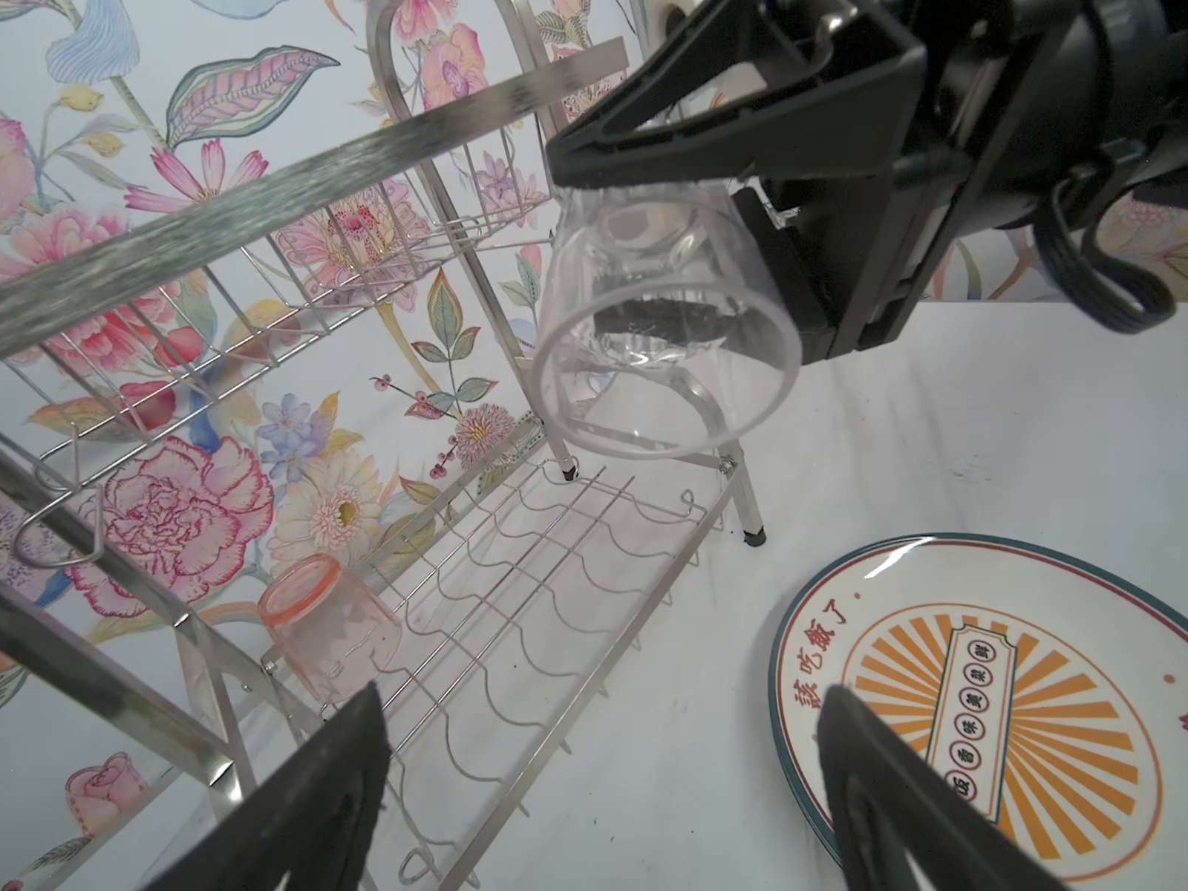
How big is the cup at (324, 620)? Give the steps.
Real span ≈ 9.7 cm
Edges: (284, 571), (372, 679)
Span in the image = √((372 − 284)² + (679 − 571)²) = 139 px
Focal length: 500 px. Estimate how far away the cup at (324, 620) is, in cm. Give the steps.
Depth = focal length × real span ÷ span in the image = 500 × 9.7 ÷ 139 = 34.9 cm
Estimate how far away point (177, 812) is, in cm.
40.4
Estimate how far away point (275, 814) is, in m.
0.07
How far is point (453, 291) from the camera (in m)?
0.60
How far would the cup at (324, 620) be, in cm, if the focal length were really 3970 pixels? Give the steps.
Depth = focal length × real span ÷ span in the image = 3970 × 9.7 ÷ 139 = 277.0 cm
